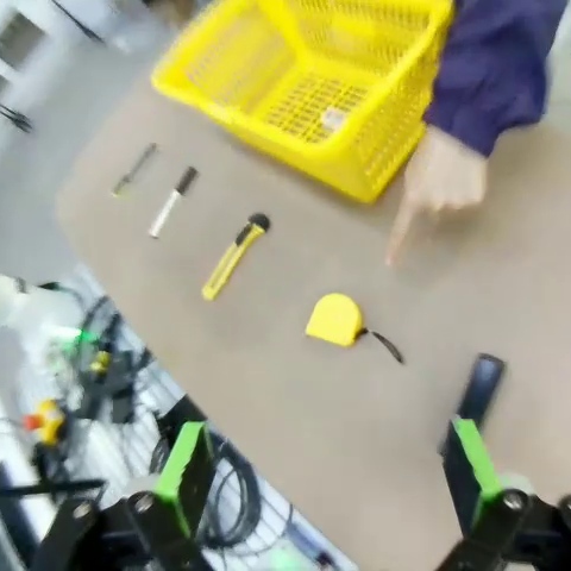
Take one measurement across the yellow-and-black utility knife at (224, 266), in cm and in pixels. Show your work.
Physical size ~ 14.5 cm
Edges: (202, 295), (265, 216)
Size in pixels = sqrt((265 - 202)**2 + (295 - 216)**2) = 101 px
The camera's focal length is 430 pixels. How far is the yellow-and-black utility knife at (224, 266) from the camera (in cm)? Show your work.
Distance = focal length * physical size / size in pixels = 430 * 14.5 / 101 = 61.7 cm
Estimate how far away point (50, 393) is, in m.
0.902
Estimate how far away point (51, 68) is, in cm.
313.2
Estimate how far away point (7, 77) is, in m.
2.840
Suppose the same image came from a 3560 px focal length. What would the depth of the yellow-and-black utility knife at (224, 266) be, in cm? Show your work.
Distance = focal length * physical size / size in pixels = 3560 * 14.5 / 101 = 511.1 cm
